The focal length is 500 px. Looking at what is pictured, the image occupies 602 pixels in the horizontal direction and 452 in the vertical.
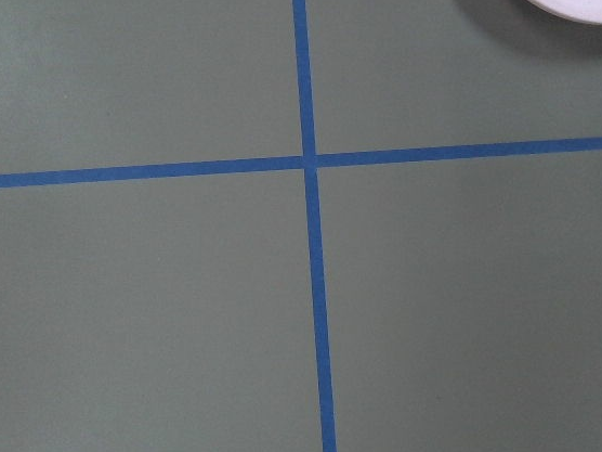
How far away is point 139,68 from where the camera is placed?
400 mm

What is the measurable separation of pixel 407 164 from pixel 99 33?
0.264 metres

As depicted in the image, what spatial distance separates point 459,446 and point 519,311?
11.3 cm

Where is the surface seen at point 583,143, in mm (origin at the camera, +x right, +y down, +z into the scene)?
(223, -65, 396)

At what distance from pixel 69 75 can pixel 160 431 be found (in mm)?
285

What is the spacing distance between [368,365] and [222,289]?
0.415 ft

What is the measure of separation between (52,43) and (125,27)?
58 mm

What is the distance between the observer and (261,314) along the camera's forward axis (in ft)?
1.264

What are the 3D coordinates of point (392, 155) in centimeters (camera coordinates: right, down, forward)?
(7.2, -5.5, 39.5)

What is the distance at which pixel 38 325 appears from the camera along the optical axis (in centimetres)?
38.4

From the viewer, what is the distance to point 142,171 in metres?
0.393

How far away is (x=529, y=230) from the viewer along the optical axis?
0.391 meters

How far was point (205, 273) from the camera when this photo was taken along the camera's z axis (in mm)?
387

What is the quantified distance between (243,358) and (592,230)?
0.290 metres

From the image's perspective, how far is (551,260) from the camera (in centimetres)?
38.9

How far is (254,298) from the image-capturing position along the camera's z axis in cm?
38.6

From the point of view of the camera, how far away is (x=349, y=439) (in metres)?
0.378

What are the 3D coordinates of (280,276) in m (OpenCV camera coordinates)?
(-0.015, 0.039, 0.387)
